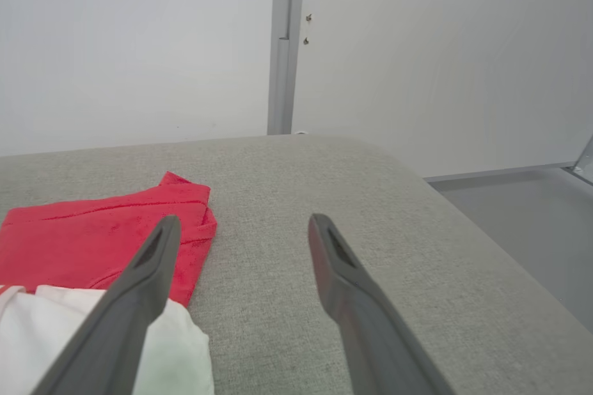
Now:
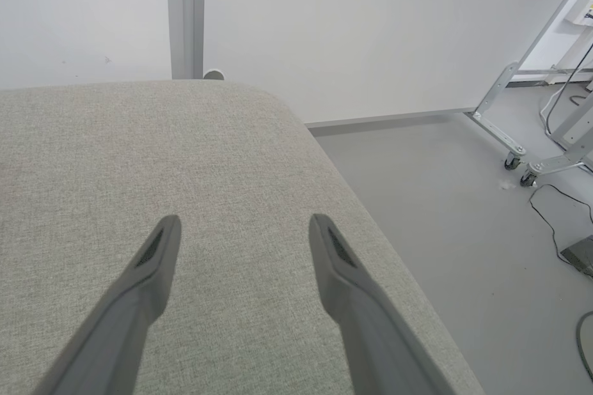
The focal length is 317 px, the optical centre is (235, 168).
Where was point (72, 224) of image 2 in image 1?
[225, 244]
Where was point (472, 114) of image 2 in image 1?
[572, 169]
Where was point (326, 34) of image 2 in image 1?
[407, 93]
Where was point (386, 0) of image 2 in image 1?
[466, 58]
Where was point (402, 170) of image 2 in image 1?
[504, 231]
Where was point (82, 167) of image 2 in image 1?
[222, 199]
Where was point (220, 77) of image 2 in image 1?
[305, 137]
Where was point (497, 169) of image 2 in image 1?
out of view
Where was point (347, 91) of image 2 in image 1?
[431, 148]
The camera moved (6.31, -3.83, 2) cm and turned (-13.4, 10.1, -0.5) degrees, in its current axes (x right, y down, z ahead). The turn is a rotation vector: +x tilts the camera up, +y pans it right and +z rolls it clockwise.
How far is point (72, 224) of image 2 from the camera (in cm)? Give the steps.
In image 1: (225, 244)
Lens distortion: small
Corrected for the turn = (225, 244) rotated by (13.4, -10.1, 0.5) degrees = (169, 169)
Shift in x = 169 − 72 = 97 px
Pixels from centre = 169 − 235 = -66 px
Depth = (focal length × move right − pixels from centre × move ahead) ÷ shift = (317 × 6.31 − (-66) × 2) ÷ 97 = (2000.27 − (-132)) ÷ 97 = 2132.27 ÷ 97 = 22.0 cm
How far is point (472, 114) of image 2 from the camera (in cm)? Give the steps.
In image 1: (572, 169)
Lens distortion: too large to triangulate
Depth by eye ≈ 101.1 cm
